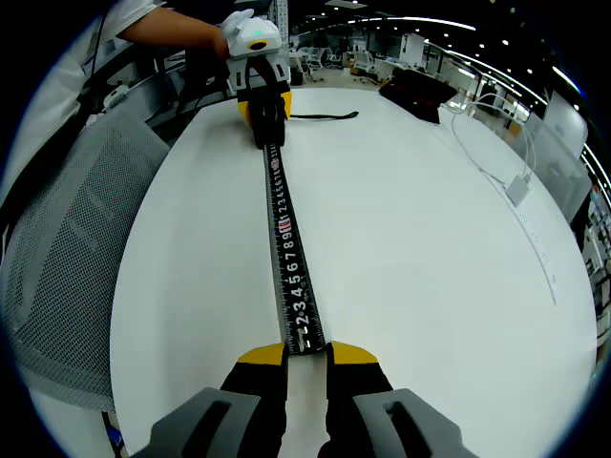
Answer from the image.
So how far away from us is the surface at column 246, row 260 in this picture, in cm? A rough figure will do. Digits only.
16
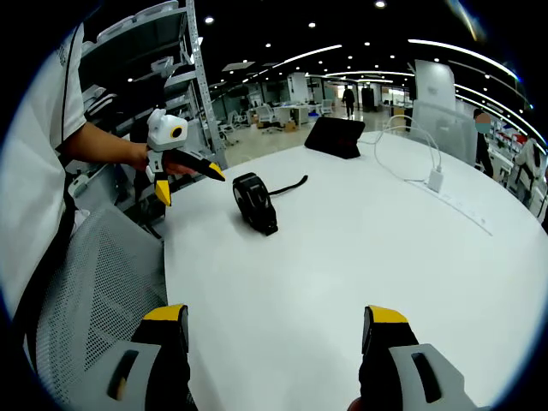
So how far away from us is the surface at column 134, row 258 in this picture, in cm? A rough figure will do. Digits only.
23
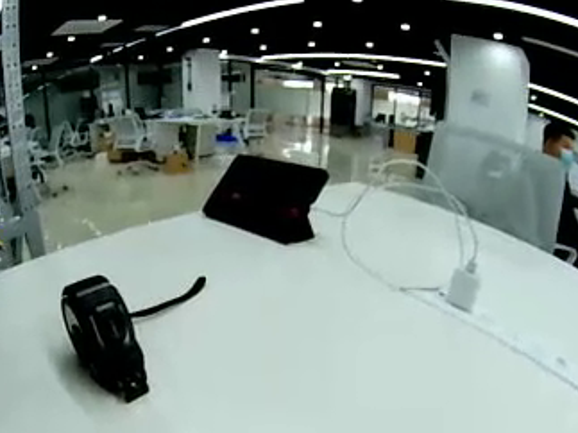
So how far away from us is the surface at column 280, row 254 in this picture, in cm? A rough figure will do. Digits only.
56
